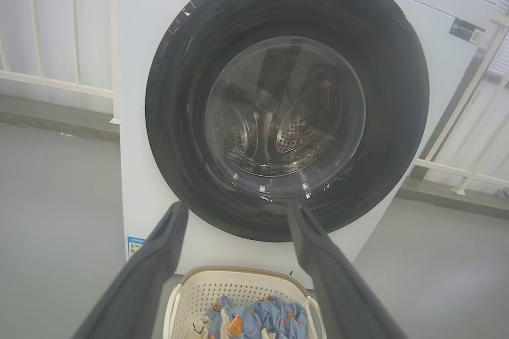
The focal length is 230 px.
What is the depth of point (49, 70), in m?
1.200
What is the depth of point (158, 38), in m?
0.359
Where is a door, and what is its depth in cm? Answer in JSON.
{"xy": [168, 118], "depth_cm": 39.6}
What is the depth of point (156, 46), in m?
0.364
